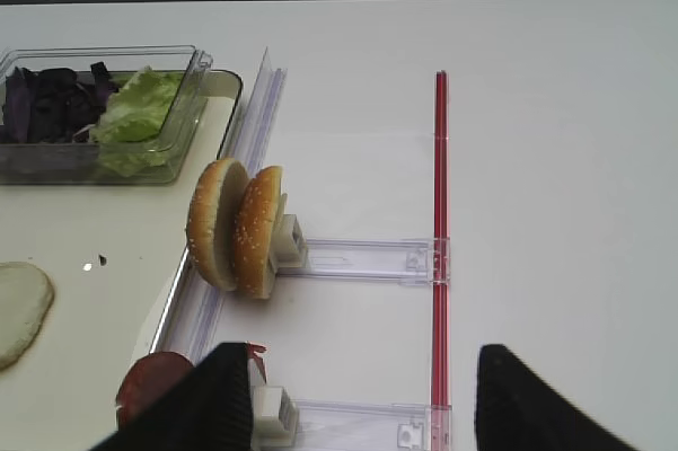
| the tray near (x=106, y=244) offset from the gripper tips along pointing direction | 30.9 cm |
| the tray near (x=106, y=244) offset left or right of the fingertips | left 20.2 cm |
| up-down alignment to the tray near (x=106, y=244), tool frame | down 9.6 cm |
